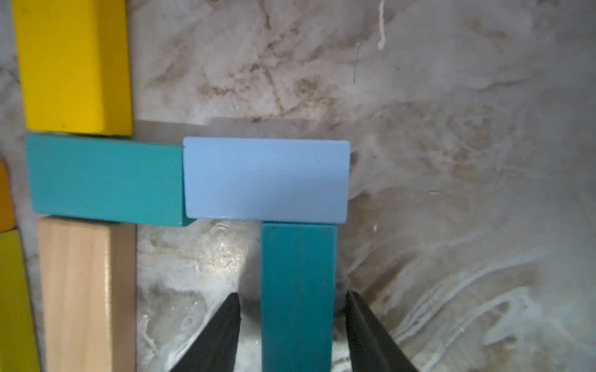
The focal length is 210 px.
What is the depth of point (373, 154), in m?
0.09
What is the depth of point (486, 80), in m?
0.08
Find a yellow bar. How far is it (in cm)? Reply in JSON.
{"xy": [71, 34], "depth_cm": 7.1}
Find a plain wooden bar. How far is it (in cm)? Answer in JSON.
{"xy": [88, 252], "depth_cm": 8.3}
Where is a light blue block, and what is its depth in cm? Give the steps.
Pixel: (249, 179)
Edge pixels: (184, 178), (348, 182)
Size in the image = √((348 - 184)² + (182 - 178)²) = 164 px
Real size ≈ 5.9 cm
Depth = focal length · real size / size in the image = 210 · 5.9 / 164 = 7.6 cm
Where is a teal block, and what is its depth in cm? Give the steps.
Pixel: (96, 179)
Edge pixels: (104, 220), (112, 139)
Size in the image = √((112 - 104)² + (220 - 139)²) = 81 px
Real size ≈ 2.9 cm
Depth = focal length · real size / size in the image = 210 · 2.9 / 81 = 7.5 cm
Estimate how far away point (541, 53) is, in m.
0.08
